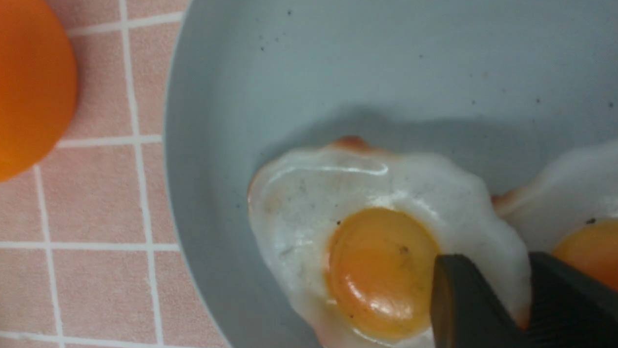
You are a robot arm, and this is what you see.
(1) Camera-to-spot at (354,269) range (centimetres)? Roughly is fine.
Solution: 13 centimetres.
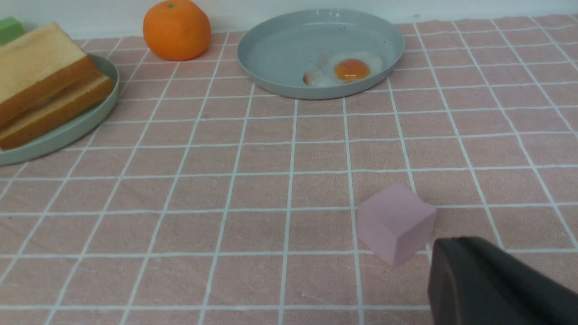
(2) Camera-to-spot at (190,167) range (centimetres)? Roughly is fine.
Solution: 35 centimetres.
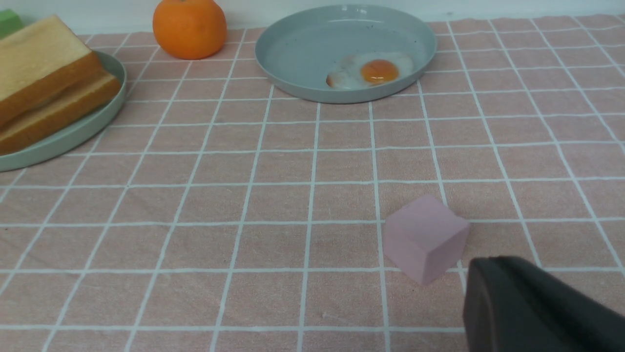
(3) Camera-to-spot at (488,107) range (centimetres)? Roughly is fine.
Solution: 39 centimetres.
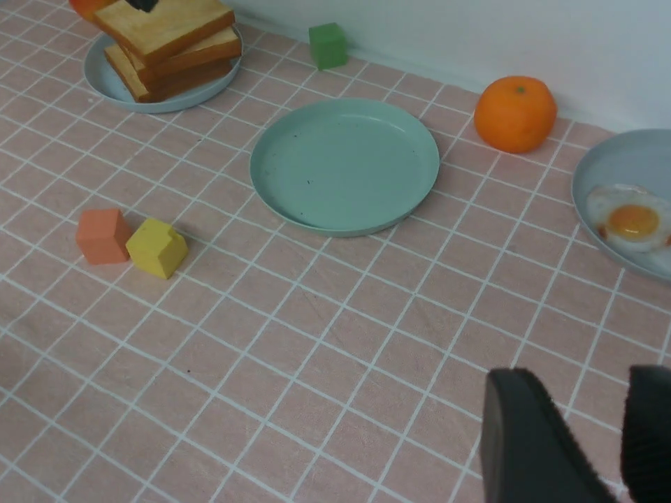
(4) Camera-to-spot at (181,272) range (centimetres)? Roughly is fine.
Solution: 57 centimetres.
